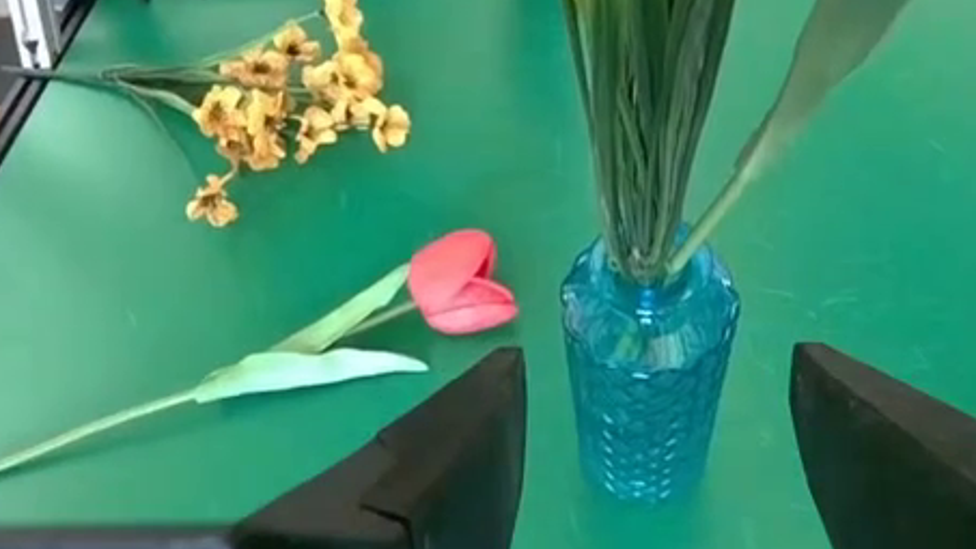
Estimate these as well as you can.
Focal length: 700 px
Which side of the image has the blue vase in it, left or right? Answer: right
If one sentence says the blue vase is not left of centre and another says the blue vase is not right of centre, which sentence is wrong, the second or the first? Answer: the second
